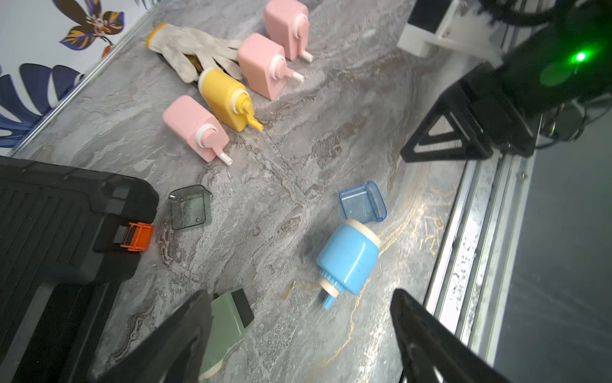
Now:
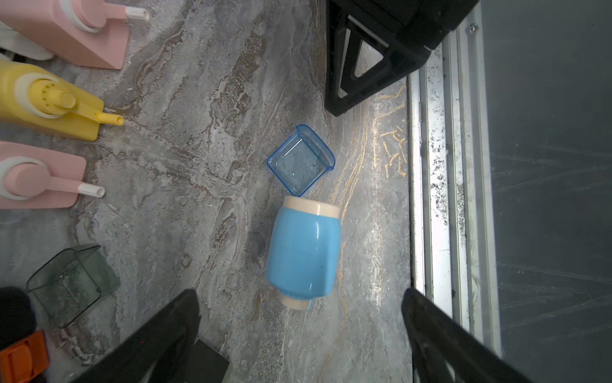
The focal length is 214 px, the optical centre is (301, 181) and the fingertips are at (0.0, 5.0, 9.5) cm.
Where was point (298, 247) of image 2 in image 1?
[348, 250]
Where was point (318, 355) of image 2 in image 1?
[316, 355]
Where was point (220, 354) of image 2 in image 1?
[250, 308]
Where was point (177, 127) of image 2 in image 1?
[288, 146]
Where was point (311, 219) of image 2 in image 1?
[362, 238]
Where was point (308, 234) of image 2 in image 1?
[356, 245]
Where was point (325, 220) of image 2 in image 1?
[370, 244]
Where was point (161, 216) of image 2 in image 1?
[254, 195]
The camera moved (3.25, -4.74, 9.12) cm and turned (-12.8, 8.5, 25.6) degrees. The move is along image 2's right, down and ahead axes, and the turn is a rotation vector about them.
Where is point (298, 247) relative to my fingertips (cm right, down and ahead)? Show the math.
Same point in image 1: (348, 250)
Lens distortion: small
With the camera's turn undone = (348, 250) rotated by (12.8, -8.5, -25.6) degrees = (329, 182)
Parallax in y = 182 - 247 = -65 px
Pixels from centre = 182 - 181 = 1 px
Depth = (focal length × move down - pixels from centre × move ahead) / parallax = (214 × (-4.74) - 1 × 9.12) / (-65) = (-1014.36 - 9.12) / (-65) = -1023.48 / (-65) = 15.7 cm
Right of the camera ≈ -0.2 cm
Down from the camera ≈ 4.6 cm
Offset = (right, down, depth) - fingertips = (-0.2, 4.6, 15.7) - (0.0, 5.0, 9.5) = (-0.2, -0.4, 6.2) cm
Between the fingers? no
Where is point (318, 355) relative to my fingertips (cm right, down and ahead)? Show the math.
Same point in image 1: (316, 355)
Lens distortion: small
With the camera's turn undone = (316, 355) rotated by (12.8, -8.5, -25.6) degrees = (339, 273)
Parallax in y = 273 - 355 = -82 px
Pixels from centre = 273 - 181 = 92 px
Depth = (focal length × move down - pixels from centre × move ahead) / parallax = (214 × (-4.74) - 92 × 9.12) / (-82) = (-1014.36 - 839.04) / (-82) = -1853.4 / (-82) = 22.6 cm
Right of the camera ≈ 1.8 cm
Down from the camera ≈ 17.2 cm
Offset = (right, down, depth) - fingertips = (1.8, 17.2, 22.6) - (0.0, 5.0, 9.5) = (1.8, 12.2, 13.1) cm
Between the fingers? no
